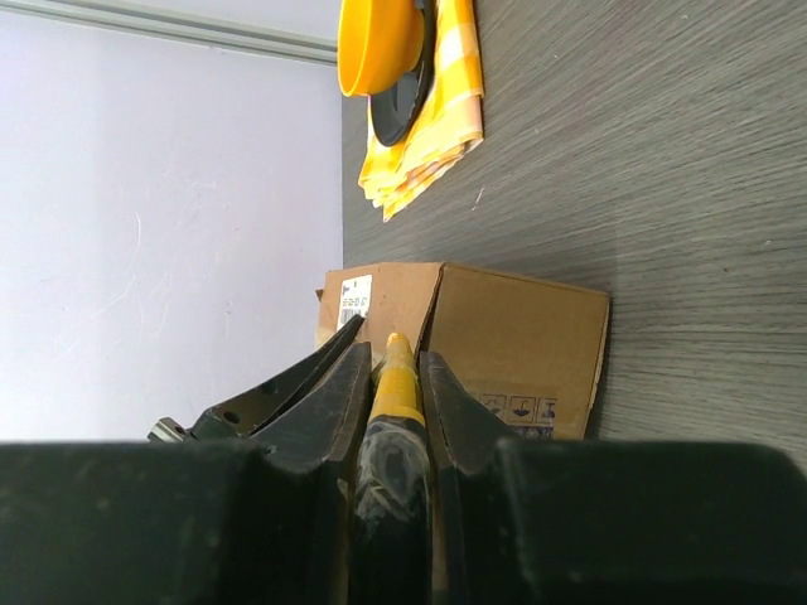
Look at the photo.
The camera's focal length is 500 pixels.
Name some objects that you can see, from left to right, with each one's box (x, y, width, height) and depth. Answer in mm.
cardboard box: [318, 263, 291, 176], 225 mm
yellow bowl: [338, 0, 86, 97], 393 mm
yellow checkered cloth: [358, 0, 125, 222], 368 mm
black plate: [369, 0, 67, 146], 467 mm

